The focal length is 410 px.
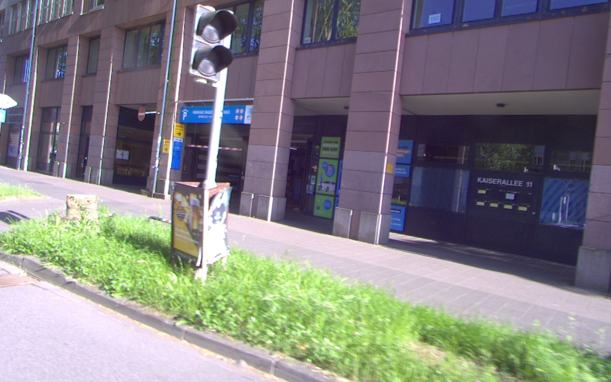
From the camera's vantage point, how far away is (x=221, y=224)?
5.08 meters

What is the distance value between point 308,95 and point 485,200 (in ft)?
19.5

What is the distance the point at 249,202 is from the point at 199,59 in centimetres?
892

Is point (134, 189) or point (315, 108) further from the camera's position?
point (134, 189)

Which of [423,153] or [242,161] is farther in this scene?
[242,161]

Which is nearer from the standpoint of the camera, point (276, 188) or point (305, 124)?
point (276, 188)

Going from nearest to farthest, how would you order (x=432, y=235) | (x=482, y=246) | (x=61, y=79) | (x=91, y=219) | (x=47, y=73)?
(x=91, y=219) → (x=482, y=246) → (x=432, y=235) → (x=61, y=79) → (x=47, y=73)

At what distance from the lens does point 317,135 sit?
50.9 ft

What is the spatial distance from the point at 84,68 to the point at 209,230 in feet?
71.1

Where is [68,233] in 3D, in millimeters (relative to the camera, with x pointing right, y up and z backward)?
(-3121, -544, -5535)

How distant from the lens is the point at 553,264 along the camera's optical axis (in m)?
10.2

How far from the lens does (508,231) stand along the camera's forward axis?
1115 cm

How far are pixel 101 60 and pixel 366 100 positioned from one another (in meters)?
15.2

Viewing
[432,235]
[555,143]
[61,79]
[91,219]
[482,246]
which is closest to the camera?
[91,219]

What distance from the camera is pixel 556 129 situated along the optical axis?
1052 centimetres

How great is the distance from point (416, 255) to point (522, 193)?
3867 mm

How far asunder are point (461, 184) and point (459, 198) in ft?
1.31

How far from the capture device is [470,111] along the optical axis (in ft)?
37.2

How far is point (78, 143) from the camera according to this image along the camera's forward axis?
22.5 m

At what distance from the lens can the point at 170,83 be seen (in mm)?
16386

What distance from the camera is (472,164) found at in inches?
466

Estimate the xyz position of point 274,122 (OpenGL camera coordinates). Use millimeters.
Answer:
(-943, 2036, -12766)

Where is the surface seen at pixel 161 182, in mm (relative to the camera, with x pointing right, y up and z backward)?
(-5630, 345, -16345)
